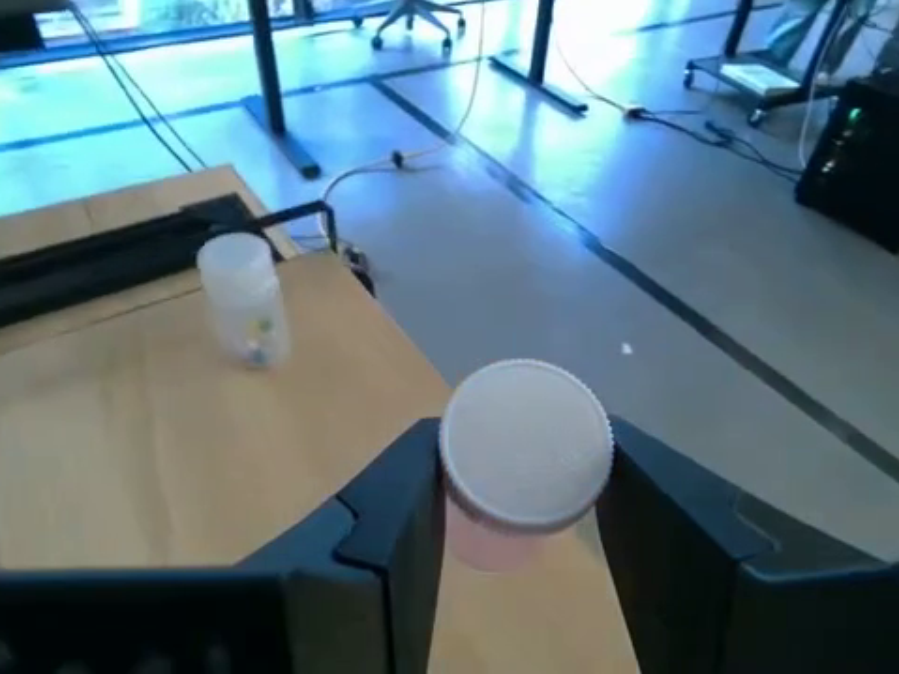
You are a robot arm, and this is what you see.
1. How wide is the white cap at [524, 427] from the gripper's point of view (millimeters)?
26 mm.
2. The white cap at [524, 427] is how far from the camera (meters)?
0.091 m.
